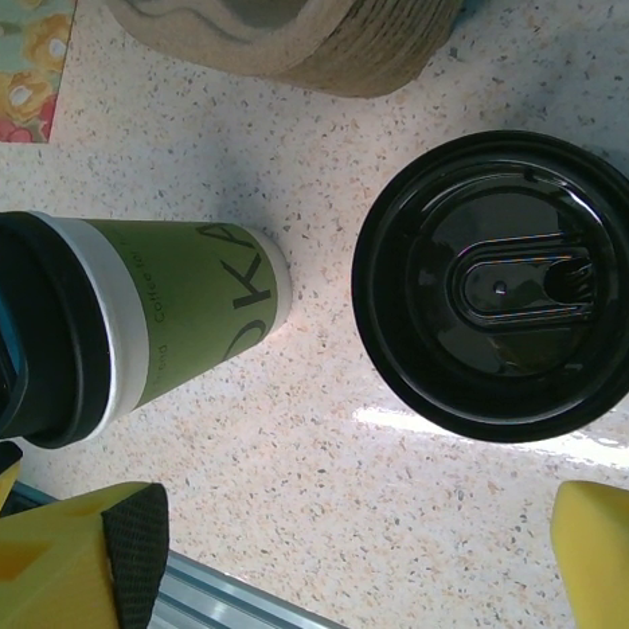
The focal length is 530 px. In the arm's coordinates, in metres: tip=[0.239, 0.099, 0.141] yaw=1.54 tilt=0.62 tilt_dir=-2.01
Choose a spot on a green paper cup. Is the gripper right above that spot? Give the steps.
Green paper cup: at (191, 313)
Going straight down, the gripper lands at: (513, 364)
Gap right in the picture ~ -0.118 m
Gap up in the picture ~ 0.008 m
Picture right, in the arm's axes = (cos(yaw), sin(yaw)) = (cos(1.54), sin(1.54)) = (0.031, 1.000)
Picture up, in the arm's axes = (-sin(yaw), cos(yaw)) = (-1.000, 0.031)
Move = gap right * picture right + gap up * picture up = -0.118 * (0.031, 1.000) + 0.008 * (-1.000, 0.031) = (-0.012, -0.118) m
New position = tip + move = (0.239, 0.099) + (-0.012, -0.118) = (0.227, -0.019) m
Length of the move = sqrt((-0.012)**2 + (-0.118)**2) = 0.119 m
Lined up (within 0.02 m)? 0.119 >= 0.02, so no
